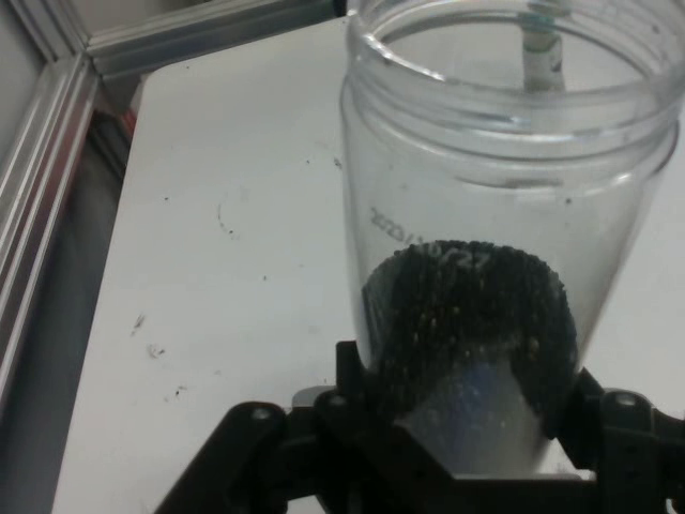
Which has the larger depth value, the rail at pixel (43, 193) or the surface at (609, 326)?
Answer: The rail at pixel (43, 193).
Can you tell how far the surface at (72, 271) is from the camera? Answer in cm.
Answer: Roughly 91.5 cm.
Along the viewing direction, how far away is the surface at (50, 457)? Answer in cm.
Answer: Roughly 72.8 cm.
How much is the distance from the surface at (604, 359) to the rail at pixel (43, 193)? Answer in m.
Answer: Roughly 0.652 m.
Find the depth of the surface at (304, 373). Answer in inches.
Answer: Roughly 17.3 in.
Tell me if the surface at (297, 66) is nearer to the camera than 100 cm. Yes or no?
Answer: Yes.
